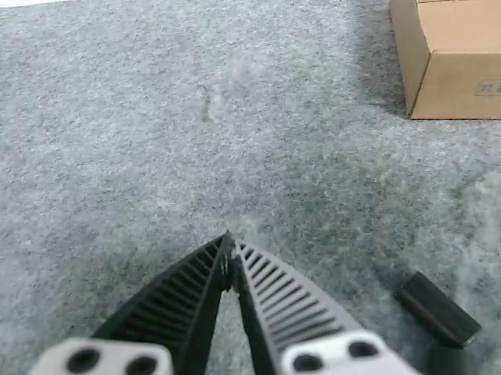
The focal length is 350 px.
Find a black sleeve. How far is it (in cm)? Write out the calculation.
Position in the image: (437, 308)
Edge pixels: (424, 325), (449, 297)
Apparent size = √((449 - 424)² + (325 - 297)²) = 38 px
True size ≈ 1.7 cm
Distance = focal length × true size / apparent size = 350 × 1.7 / 38 = 15.7 cm
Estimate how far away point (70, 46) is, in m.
0.36
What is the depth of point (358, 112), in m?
0.25
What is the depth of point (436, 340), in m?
0.16
